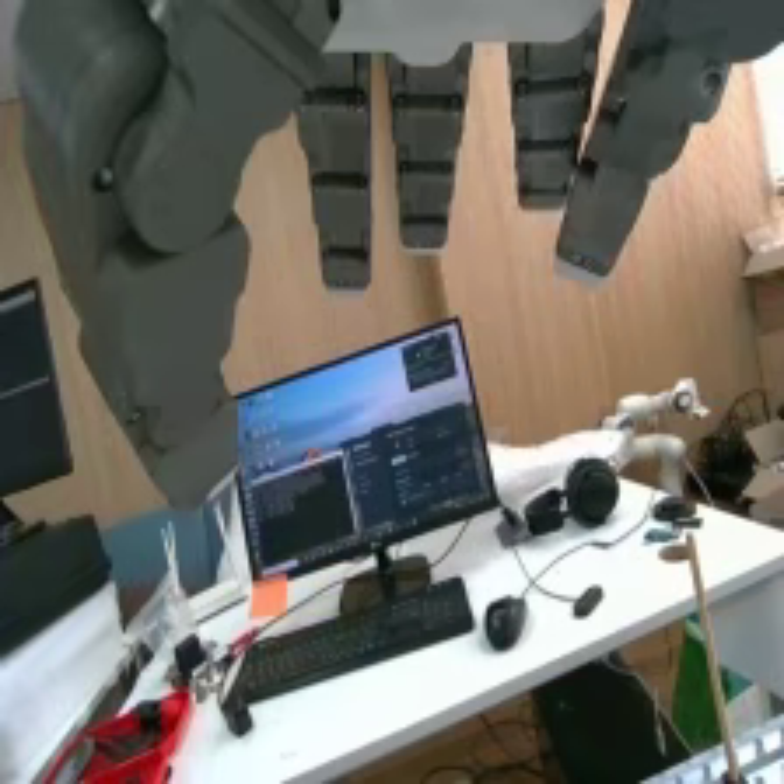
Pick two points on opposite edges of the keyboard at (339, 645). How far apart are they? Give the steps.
Actual size ≈ 42.5 cm
Endpoints: (240, 678), (466, 604)
Size in the image = √((466 − 240)² + (678 − 604)²) = 238 px
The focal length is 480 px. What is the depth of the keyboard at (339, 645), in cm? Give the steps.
Depth = focal length × actual size / size in the image = 480 × 42.5 / 238 = 85.7 cm
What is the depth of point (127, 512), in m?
2.66
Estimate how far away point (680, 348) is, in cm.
291.5
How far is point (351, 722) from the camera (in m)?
0.70
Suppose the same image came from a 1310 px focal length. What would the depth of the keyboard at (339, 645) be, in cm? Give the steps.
Depth = focal length × actual size / size in the image = 1310 × 42.5 / 238 = 233.9 cm
